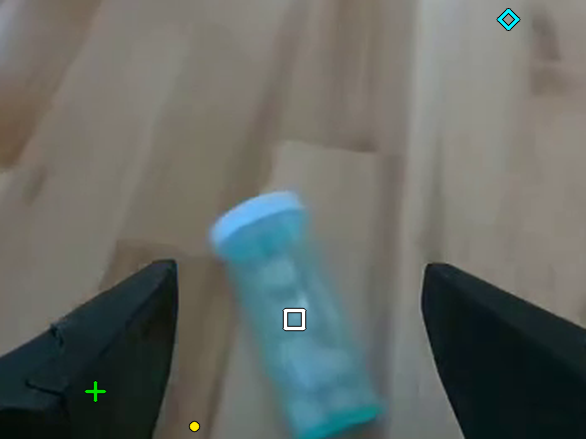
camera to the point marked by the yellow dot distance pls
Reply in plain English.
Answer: 14 cm or so.
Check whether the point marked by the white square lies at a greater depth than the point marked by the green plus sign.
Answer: Yes.
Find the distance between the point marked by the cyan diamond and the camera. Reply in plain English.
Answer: It's about 23 cm away.
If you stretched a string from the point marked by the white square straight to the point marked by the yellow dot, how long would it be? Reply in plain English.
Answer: Straight line: 4 cm.
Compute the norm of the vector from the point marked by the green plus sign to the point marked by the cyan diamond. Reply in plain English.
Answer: That's roughly 22 cm.
